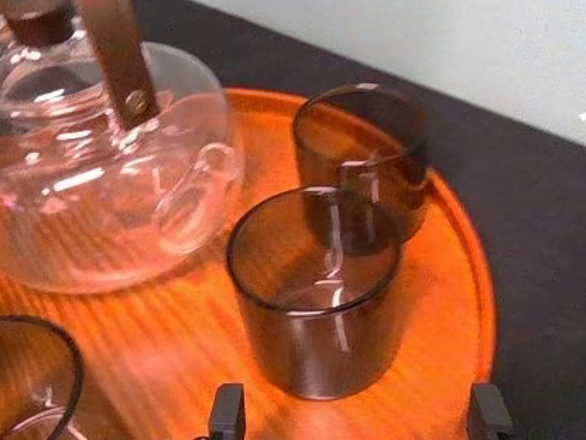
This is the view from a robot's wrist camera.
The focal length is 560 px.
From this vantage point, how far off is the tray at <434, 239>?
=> That's 11.3 inches.
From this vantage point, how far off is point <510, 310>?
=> That's 10.1 inches.
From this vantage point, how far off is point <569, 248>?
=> That's 11.0 inches.
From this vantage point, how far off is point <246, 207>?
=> That's 12.7 inches.
